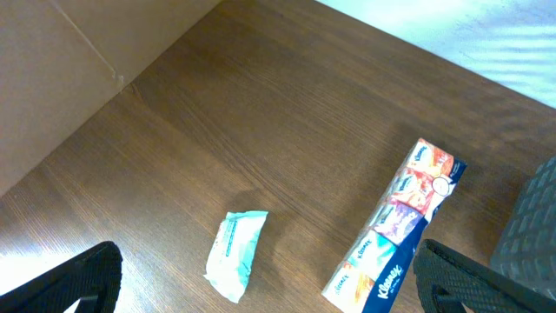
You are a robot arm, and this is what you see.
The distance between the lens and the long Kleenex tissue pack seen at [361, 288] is 34.7 cm.
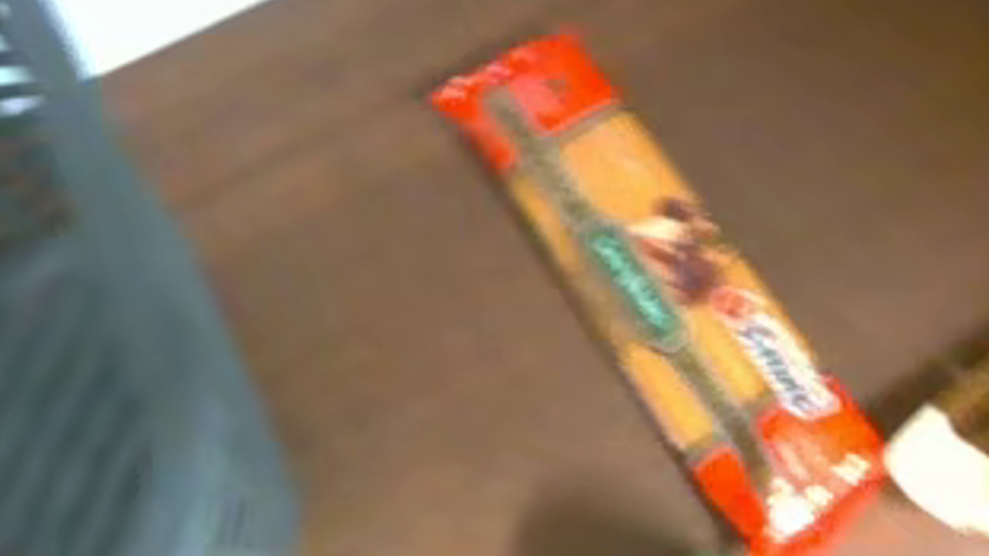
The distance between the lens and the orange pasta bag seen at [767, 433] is 50.2 cm.
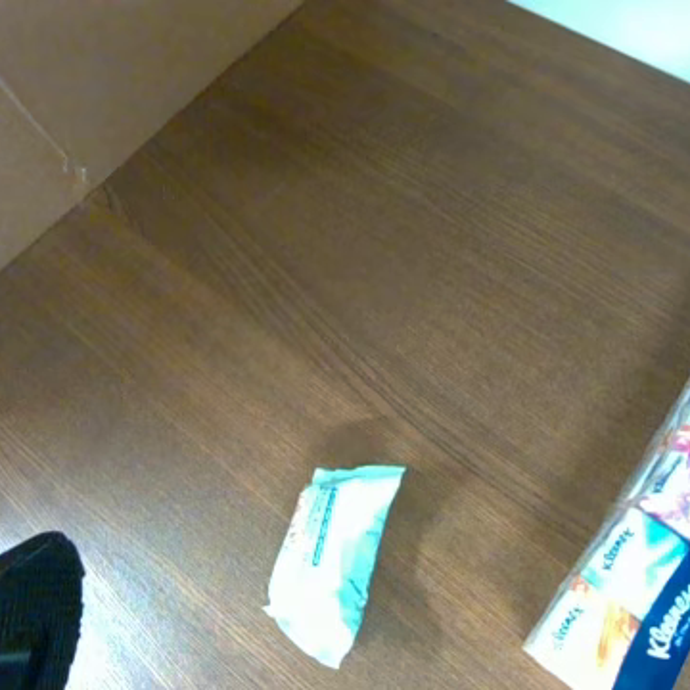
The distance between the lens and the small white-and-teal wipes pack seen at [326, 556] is 38.8 cm.
